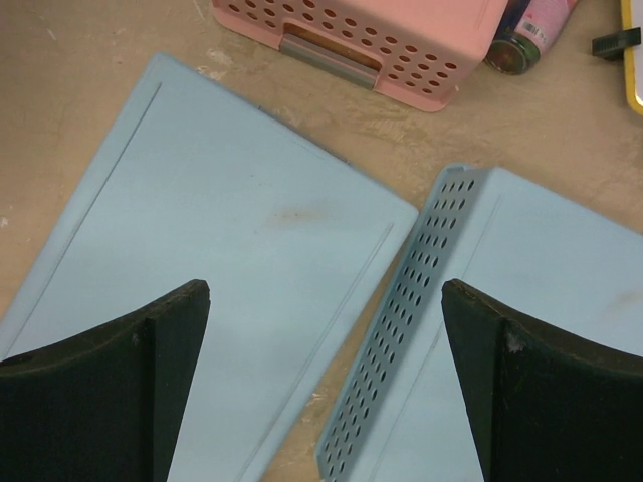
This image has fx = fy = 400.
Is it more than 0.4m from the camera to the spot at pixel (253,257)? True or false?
False

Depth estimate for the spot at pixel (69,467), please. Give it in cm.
7.3cm, roughly.

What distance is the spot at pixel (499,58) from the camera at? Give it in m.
Estimated at 0.310m.

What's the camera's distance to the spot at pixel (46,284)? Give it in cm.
Roughly 23.7cm.

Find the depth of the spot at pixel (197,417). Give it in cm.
24.9cm, roughly.

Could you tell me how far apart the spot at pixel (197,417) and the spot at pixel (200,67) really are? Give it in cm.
The distance is about 26.0cm.

